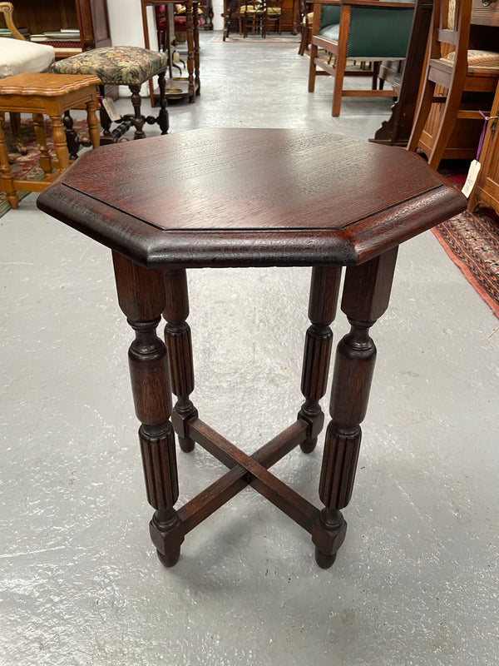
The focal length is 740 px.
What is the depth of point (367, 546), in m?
1.23
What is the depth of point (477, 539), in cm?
124.0
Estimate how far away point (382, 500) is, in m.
1.32
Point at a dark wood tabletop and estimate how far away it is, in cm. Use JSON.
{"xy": [251, 198], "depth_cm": 90.4}
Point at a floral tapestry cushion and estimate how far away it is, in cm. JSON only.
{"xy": [115, 64], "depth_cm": 304.1}
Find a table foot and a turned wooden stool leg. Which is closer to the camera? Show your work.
Table foot: pixel (166, 536), depth ≈ 112.7 cm
Turned wooden stool leg: pixel (349, 398), depth ≈ 101.1 cm
Comparison: 101.1 < 112.7
Closer: turned wooden stool leg
